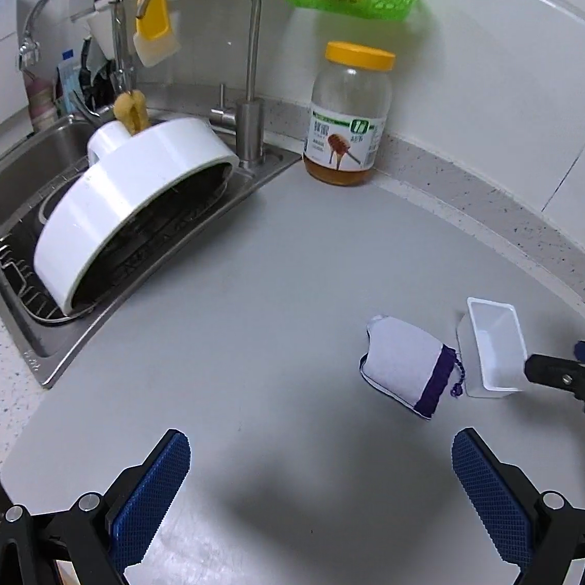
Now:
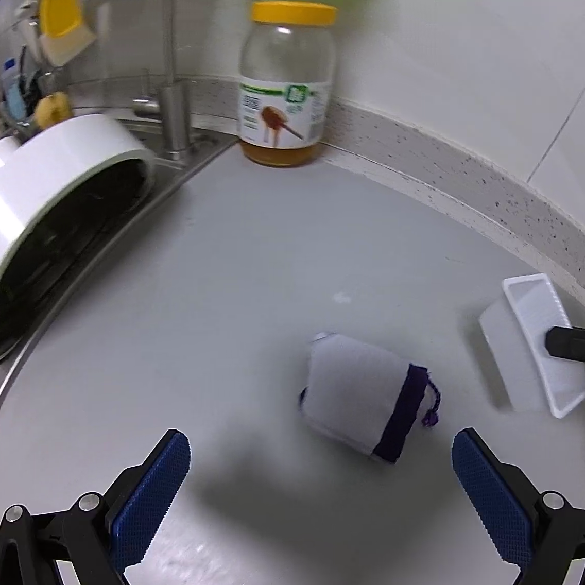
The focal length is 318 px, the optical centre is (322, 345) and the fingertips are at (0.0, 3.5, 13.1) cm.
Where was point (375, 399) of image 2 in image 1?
[417, 367]
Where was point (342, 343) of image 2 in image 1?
[394, 323]
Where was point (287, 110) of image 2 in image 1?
[351, 139]
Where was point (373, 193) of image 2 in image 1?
[413, 215]
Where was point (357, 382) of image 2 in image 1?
[404, 353]
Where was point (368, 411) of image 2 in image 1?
[412, 375]
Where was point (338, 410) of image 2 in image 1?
[390, 371]
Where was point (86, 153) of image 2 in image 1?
[188, 153]
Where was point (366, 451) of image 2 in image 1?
[409, 406]
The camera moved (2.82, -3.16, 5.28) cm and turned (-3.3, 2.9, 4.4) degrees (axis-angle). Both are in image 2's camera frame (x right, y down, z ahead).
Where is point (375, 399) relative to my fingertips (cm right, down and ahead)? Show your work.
Same point in image 1: (417, 367)
Lens distortion: small
With the camera's turn undone = (417, 367) rotated by (3.3, -2.9, -4.4) degrees = (400, 342)
Shift in y = 342 − 399 = -57 px
Pixels from centre = 342 − 345 = -3 px
Depth = (focal length × move down − pixels from centre × move ahead) / shift = (318 × (-3.16) − (-3) × 5.28) / (-57) = (-1004.88 − (-15.84)) / (-57) = -989.04 / (-57) = 17.4 cm
Right of the camera = (x − centre x) × depth / focal length = (375 − 322) × 17.4 / 318 = 2.9 cm
Down from the camera = (y − centre y) × depth / focal length = (399 − 345) × 17.4 / 318 = 3.0 cm
From the fingertips = (right, down, depth) − fingertips = (2.9, 3.0, 17.4) − (0.0, 3.5, 13.1) = (2.9, -0.5, 4.3) cm
Is that point where the fingertips would close? no
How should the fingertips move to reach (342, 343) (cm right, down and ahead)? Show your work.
Same point in image 1: (394, 323)
Lens distortion: small
With the camera's turn undone = (394, 323) rotated by (3.3, -2.9, -4.4) degrees = (375, 300)
Shift in y = 300 − 343 = -43 px
Pixels from centre = 300 − 345 = -45 px
Depth = (focal length × move down − pixels from centre × move ahead) / shift = (318 × (-3.16) − (-45) × 5.28) / (-43) = (-1004.88 − (-237.6)) / (-43) = -767.28 / (-43) = 17.8 cm
Right of the camera = (x − centre x) × depth / focal length = (342 − 322) × 17.8 / 318 = 1.1 cm
Down from the camera = (y − centre y) × depth / focal length = (343 − 345) × 17.8 / 318 = -0.1 cm
From the fingertips = (right, down, depth) − fingertips = (1.1, -0.1, 17.8) − (0.0, 3.5, 13.1) = (1.1, -3.6, 4.7) cm
Is that point where the fingertips would close? no
